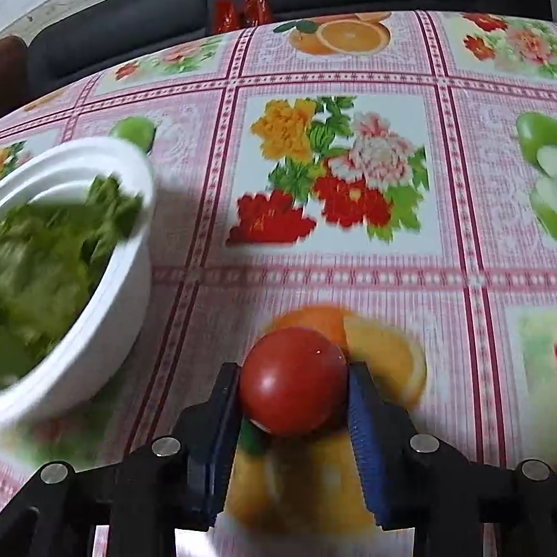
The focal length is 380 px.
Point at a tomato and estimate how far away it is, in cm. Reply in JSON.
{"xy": [293, 376], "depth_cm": 10.2}
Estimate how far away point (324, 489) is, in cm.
10.7
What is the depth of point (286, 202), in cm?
18.0
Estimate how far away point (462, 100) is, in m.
0.182
